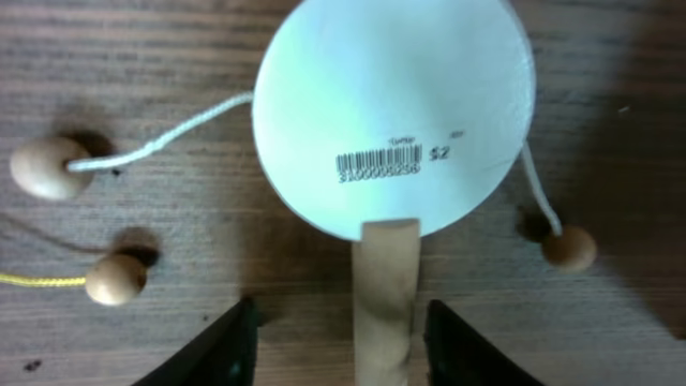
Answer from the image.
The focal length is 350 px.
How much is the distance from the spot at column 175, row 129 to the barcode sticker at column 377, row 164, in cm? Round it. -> 4 centimeters
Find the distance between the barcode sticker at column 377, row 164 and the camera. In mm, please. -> 70 millimeters
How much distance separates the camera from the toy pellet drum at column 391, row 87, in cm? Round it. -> 6 centimeters
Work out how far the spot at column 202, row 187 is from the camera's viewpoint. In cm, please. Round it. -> 8 centimeters
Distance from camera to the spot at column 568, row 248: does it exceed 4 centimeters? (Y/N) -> Y
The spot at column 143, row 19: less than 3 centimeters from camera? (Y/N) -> N
